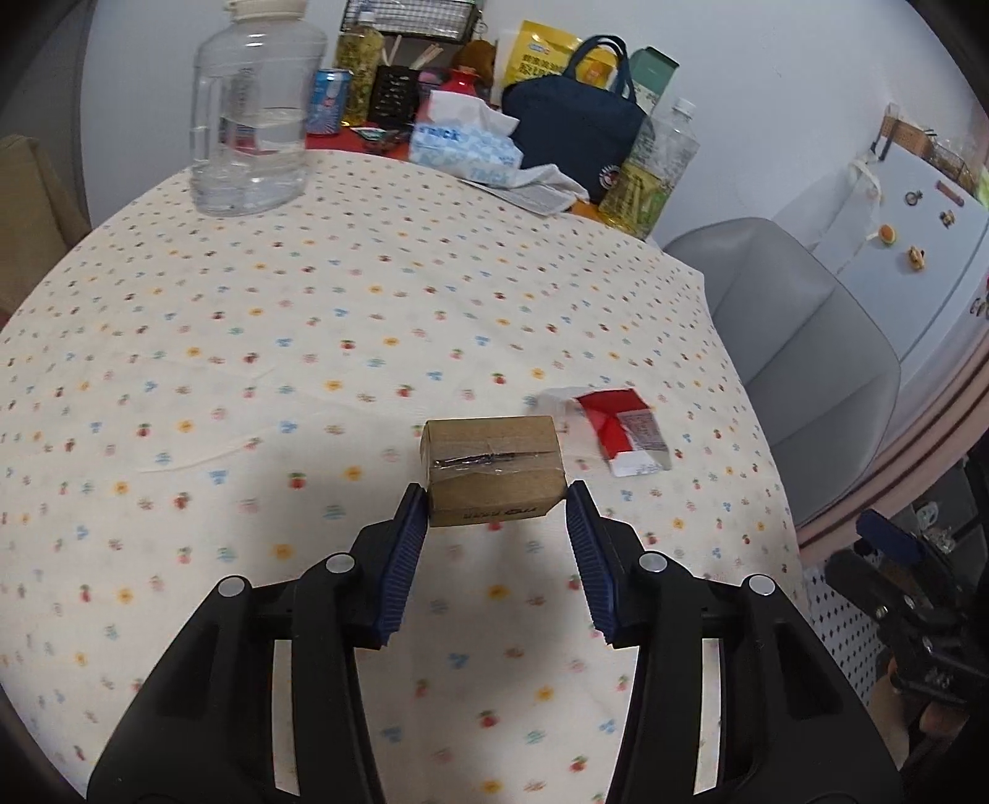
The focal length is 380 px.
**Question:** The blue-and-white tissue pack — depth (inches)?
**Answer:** 15 inches

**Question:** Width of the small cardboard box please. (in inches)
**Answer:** 2 inches

